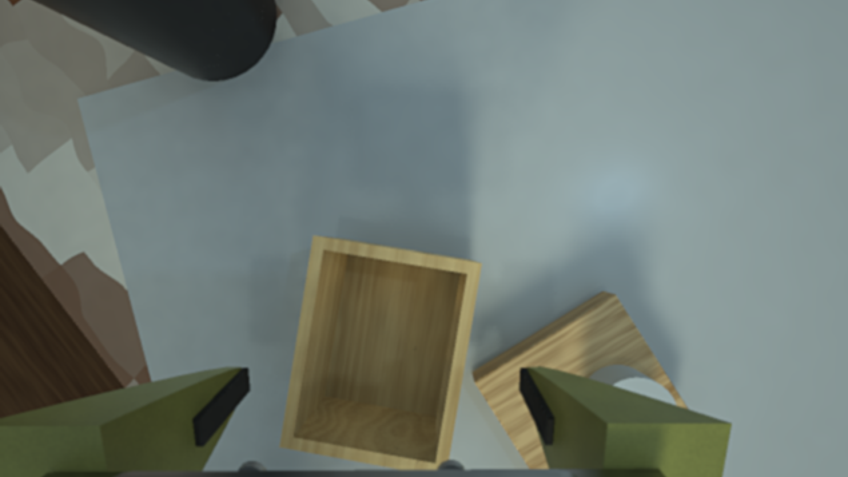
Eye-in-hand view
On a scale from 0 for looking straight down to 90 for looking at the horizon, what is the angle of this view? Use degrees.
3
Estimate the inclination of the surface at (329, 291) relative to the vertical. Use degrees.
0
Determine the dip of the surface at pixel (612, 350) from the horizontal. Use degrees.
0
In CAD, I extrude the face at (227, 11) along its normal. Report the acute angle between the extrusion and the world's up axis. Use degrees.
83
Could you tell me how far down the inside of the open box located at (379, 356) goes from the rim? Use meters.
0.038
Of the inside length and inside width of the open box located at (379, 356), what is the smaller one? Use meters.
0.053
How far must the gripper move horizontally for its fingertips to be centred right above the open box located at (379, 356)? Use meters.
0.005
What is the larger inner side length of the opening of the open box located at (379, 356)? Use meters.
0.070
